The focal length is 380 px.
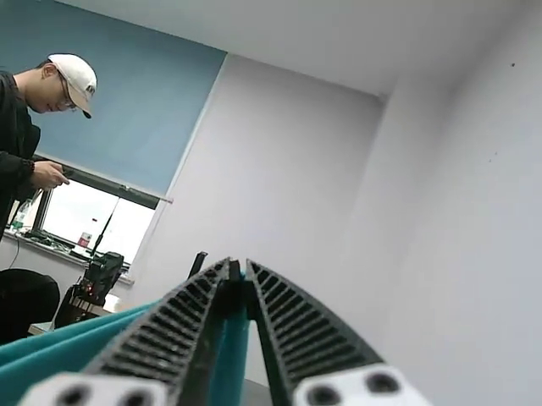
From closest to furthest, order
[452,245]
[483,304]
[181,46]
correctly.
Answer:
[483,304]
[452,245]
[181,46]

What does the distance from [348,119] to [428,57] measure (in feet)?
1.726

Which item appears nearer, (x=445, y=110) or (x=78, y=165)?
(x=445, y=110)

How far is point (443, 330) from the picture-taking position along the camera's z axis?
112.3cm

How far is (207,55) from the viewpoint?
7.794 ft

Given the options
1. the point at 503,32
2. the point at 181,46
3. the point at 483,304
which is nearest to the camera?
the point at 483,304

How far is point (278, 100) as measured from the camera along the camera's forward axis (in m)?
2.261

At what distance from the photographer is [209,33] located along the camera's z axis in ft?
7.402

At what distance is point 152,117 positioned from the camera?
2283mm

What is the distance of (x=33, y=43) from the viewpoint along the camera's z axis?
2469mm

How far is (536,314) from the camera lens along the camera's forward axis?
2.666 feet

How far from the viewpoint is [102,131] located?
7.461 feet

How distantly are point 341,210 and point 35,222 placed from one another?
1.666 m

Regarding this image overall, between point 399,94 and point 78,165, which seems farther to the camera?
point 78,165

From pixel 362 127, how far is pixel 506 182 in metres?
1.107

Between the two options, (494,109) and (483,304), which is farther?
(494,109)

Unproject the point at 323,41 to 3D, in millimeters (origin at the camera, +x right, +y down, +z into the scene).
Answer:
(290, -799, 1973)

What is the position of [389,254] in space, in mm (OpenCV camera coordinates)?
(516, 235, 1609)

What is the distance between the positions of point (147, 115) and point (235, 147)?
22.38 inches

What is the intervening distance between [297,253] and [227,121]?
876 mm

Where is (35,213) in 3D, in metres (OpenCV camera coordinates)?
(-1.258, 0.085, 2.112)

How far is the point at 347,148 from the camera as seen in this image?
6.997 ft

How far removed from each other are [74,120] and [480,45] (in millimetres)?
2169
